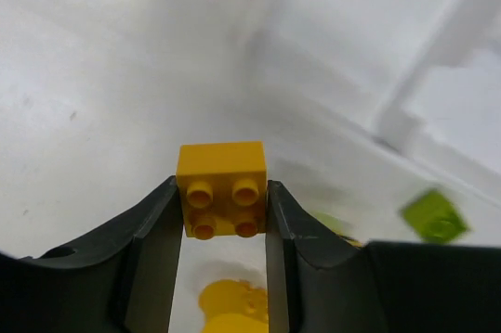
- In this photo, which edge of the yellow square lego seen at x=221, y=175 faces toward the lime green brick seen at x=432, y=214: right or left?
- right
- To tow the yellow square lego seen at x=221, y=175 farther from the lime green brick seen at x=432, y=214, which way should the robot drag it, left or right?
- left
- Is the claim 'the lime green brick seen at x=432, y=214 is nearer the camera than the yellow square lego seen at x=221, y=175' true?
- no
